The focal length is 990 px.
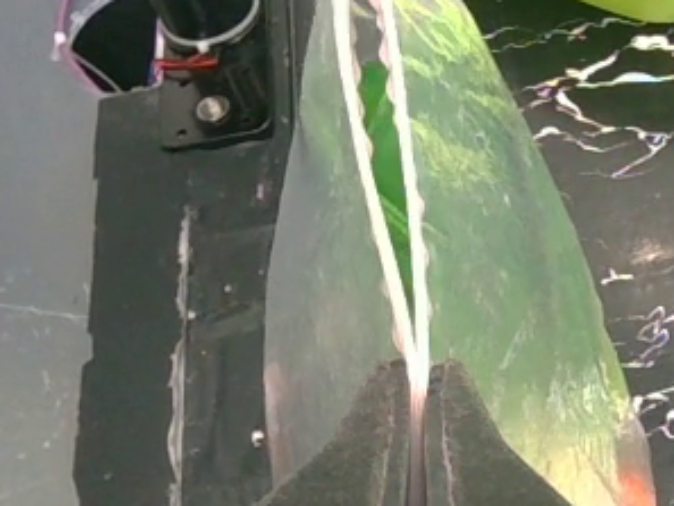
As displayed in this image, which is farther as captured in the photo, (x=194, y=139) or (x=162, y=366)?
(x=194, y=139)

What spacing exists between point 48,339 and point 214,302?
3.71 inches

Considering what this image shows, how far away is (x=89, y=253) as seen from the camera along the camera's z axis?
58.0 cm

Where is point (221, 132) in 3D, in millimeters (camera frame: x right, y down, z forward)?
(-68, -72, 601)

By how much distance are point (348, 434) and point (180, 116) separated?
1.715ft

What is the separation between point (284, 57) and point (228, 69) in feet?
0.12

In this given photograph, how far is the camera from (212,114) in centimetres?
60.4

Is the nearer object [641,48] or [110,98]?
[641,48]

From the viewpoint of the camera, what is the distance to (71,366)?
1.781 ft

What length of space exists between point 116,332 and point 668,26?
0.36 metres

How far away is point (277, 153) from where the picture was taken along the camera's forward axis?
588 mm

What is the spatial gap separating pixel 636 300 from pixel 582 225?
0.172 feet

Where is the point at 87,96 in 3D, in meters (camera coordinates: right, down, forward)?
(-0.158, -0.101, 0.650)

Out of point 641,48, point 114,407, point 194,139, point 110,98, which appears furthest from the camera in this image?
point 110,98

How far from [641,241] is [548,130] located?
0.09 m

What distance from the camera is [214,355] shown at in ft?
1.73

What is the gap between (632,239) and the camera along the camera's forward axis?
50.0 centimetres

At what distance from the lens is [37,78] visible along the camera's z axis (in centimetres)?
67.0

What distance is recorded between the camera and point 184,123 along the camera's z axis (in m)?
0.61

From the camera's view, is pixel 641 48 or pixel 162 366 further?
pixel 641 48

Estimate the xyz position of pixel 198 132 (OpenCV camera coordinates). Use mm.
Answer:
(-82, -72, 603)

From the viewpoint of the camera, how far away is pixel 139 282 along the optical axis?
1.840 ft

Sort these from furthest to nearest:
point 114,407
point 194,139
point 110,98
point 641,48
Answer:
1. point 110,98
2. point 194,139
3. point 641,48
4. point 114,407
